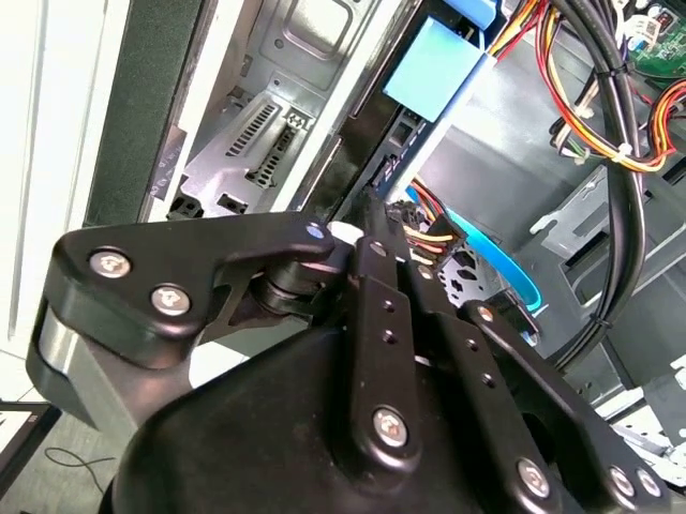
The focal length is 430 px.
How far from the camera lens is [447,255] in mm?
183

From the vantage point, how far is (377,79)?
0.141 metres

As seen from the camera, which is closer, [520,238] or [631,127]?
[631,127]

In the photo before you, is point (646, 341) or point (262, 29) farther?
point (262, 29)

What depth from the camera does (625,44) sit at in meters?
0.229

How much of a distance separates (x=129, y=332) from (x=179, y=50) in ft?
0.300

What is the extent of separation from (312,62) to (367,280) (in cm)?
22.8

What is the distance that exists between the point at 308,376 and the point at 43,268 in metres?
0.451

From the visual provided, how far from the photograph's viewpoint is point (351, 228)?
13.0 cm

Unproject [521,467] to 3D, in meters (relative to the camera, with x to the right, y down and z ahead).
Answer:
(0.029, 0.034, 0.067)

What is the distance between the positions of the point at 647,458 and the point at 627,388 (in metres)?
0.049

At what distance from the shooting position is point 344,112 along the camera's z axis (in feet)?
0.488

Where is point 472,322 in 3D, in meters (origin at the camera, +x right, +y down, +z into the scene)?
(0.034, 0.018, 0.111)

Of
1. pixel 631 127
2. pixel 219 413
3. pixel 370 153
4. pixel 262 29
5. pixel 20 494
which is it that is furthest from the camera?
pixel 20 494

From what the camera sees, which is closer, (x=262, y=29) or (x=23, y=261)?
(x=262, y=29)

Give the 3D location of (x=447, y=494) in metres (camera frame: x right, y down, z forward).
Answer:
(0.017, 0.038, 0.066)

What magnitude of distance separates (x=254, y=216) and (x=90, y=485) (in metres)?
3.265

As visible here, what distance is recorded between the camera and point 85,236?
75 mm

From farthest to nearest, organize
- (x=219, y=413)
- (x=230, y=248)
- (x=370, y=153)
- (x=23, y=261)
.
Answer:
(x=23, y=261) > (x=370, y=153) > (x=230, y=248) > (x=219, y=413)

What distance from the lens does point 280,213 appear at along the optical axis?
11.4 centimetres

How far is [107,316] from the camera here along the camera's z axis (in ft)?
0.218

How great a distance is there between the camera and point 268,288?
10.9 cm

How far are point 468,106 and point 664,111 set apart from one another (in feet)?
0.362
